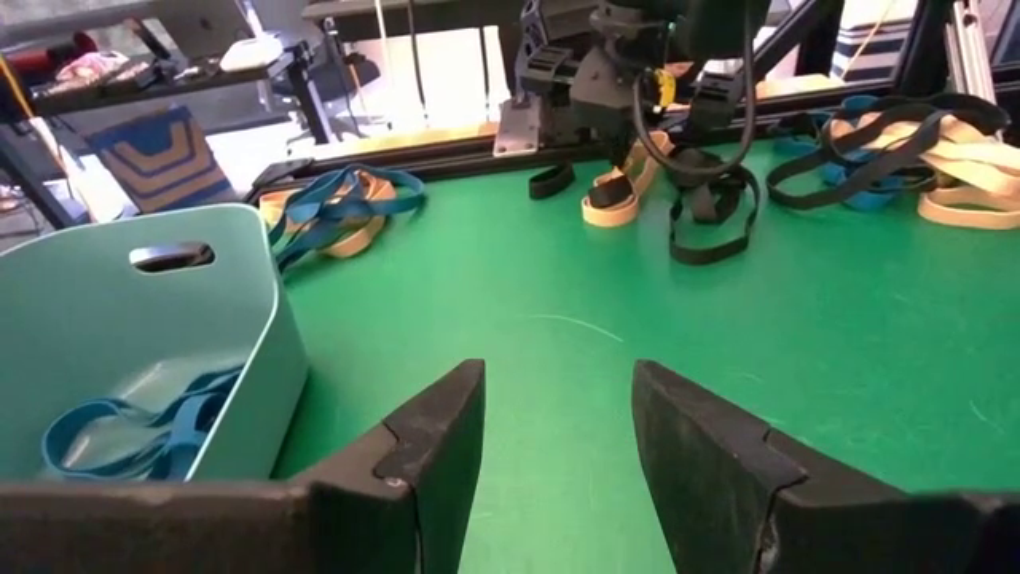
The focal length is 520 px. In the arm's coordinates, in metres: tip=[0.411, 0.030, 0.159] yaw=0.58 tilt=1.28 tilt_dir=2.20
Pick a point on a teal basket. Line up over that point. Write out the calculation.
Teal basket: at (160, 351)
Going straight down, the gripper lands: below the picture
Offset right in the picture ≈ -0.300 m
Offset up in the picture ≈ 0.199 m
Picture right, in the arm's axes = (cos(yaw), sin(yaw)) = (cos(0.58), sin(0.58)) = (0.836, 0.548)
Picture up, in the arm's axes = (-sin(yaw), cos(yaw)) = (-0.548, 0.836)
Move = offset right × picture right + offset up × picture up = -0.300 × (0.836, 0.548) + 0.199 × (-0.548, 0.836) = (-0.360, 0.002) m
New position = tip + move = (0.411, 0.030) + (-0.360, 0.002) = (0.051, 0.032) m
Length of the move = √((-0.360)² + 0.002²) = 0.360 m
Lined up before moving (within 0.02 m)? 0.360 ≥ 0.02, so no
